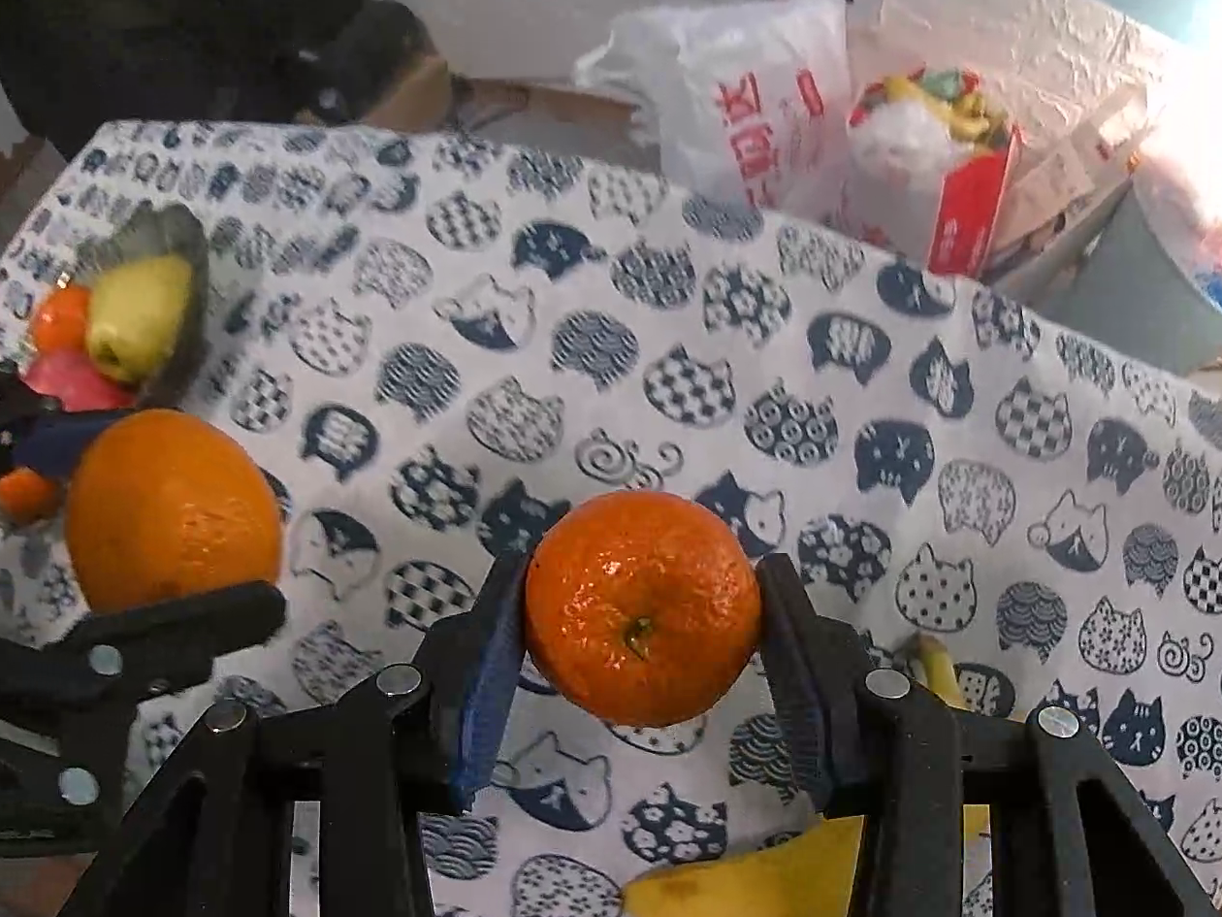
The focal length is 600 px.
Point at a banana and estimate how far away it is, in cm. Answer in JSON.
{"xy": [743, 885], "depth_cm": 15.1}
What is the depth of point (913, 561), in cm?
23.1
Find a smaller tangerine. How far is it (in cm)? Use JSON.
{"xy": [642, 608], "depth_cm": 9.5}
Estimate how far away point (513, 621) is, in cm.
10.0
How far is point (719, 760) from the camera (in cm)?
20.4
